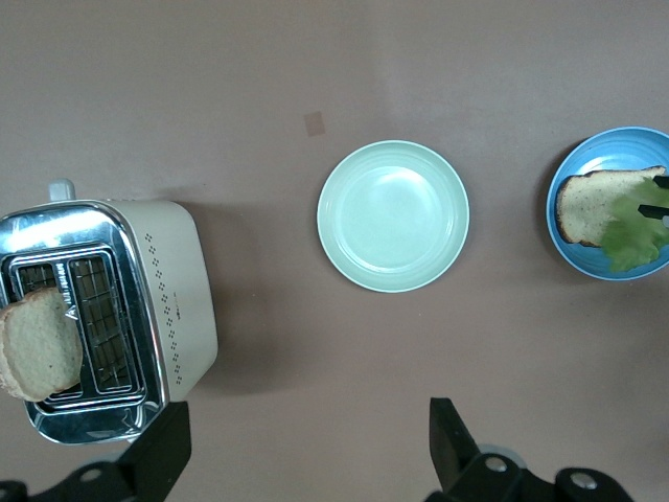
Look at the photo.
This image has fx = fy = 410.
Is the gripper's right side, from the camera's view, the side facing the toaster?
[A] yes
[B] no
[B] no
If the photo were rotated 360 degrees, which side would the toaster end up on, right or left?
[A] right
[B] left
[B] left
